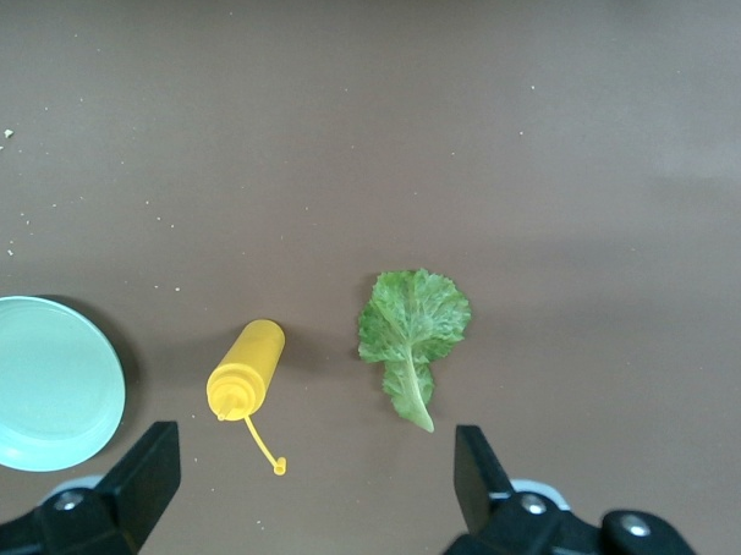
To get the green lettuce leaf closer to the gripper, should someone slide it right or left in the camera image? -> left
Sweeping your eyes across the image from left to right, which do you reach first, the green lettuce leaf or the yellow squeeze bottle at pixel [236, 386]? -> the yellow squeeze bottle
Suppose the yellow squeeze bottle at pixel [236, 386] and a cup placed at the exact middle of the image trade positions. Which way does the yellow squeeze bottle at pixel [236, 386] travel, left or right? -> right
